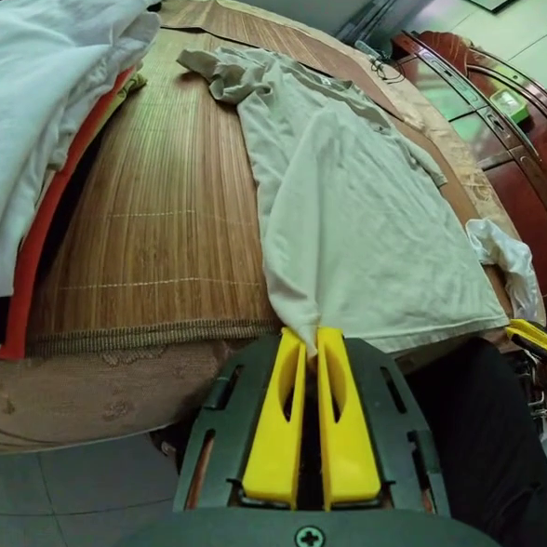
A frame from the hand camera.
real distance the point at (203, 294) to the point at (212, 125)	0.25 metres
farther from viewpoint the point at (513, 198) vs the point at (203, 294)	the point at (513, 198)
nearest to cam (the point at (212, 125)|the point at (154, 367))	the point at (154, 367)
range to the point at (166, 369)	0.18 metres
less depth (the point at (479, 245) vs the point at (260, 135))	the point at (260, 135)
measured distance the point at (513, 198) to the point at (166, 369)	1.24 metres
